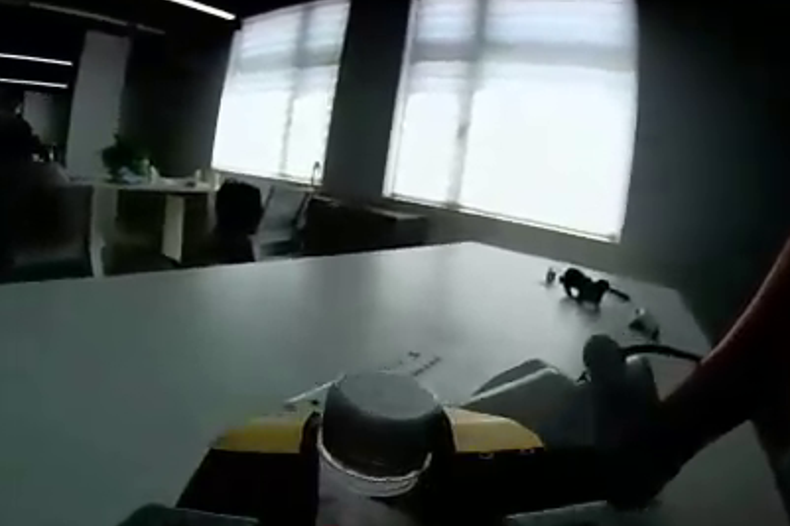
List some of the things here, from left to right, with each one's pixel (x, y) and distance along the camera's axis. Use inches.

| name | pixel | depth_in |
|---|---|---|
| office chair | [56, 235] | 54.5 |
| green potted plant | [125, 160] | 118.8 |
| white desk | [176, 192] | 120.8 |
| office chair | [280, 229] | 107.0 |
| small black object | [580, 286] | 47.5 |

